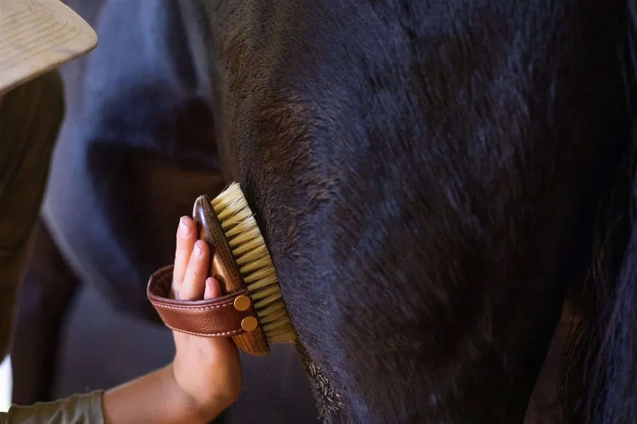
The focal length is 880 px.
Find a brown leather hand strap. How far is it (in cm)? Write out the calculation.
Position in the image: (201, 310)
Edges: (147, 293), (255, 324)
Size in the image = √((255 - 147)² + (324 - 293)²) = 112 px
True size ≈ 10.7 cm
Depth = focal length × true size / size in the image = 880 × 10.7 / 112 = 84.1 cm
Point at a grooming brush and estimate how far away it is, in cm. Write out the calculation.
Position in the image: (235, 277)
Edges: (217, 196), (240, 348)
Size in the image = √((240 - 217)² + (348 - 196)²) = 154 px
True size ≈ 14.5 cm
Depth = focal length × true size / size in the image = 880 × 14.5 / 154 = 82.9 cm
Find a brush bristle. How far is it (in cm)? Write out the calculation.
Position in the image: (253, 263)
Edges: (226, 189), (284, 342)
Size in the image = √((284 - 226)² + (342 - 189)²) = 164 px
True size ≈ 15.3 cm
Depth = focal length × true size / size in the image = 880 × 15.3 / 164 = 82.1 cm
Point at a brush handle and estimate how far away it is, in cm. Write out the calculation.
Position in the image: (226, 270)
Edges: (199, 197), (259, 355)
Size in the image = √((259 - 199)² + (355 - 197)²) = 169 px
True size ≈ 16.1 cm
Depth = focal length × true size / size in the image = 880 × 16.1 / 169 = 83.8 cm
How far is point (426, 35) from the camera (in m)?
0.655
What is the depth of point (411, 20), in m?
0.662
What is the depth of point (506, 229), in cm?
65.6
